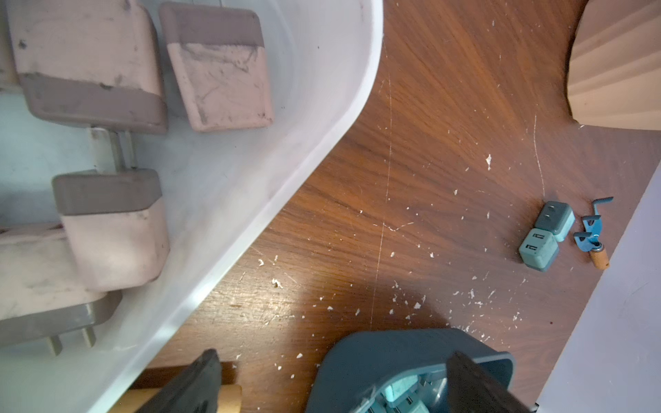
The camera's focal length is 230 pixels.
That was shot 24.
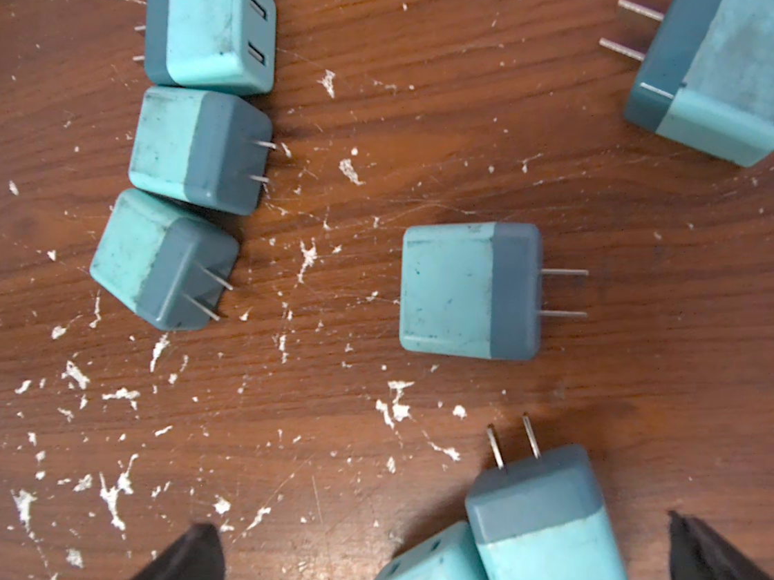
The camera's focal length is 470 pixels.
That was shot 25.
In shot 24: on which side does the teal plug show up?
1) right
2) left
1
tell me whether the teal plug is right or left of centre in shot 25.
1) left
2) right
1
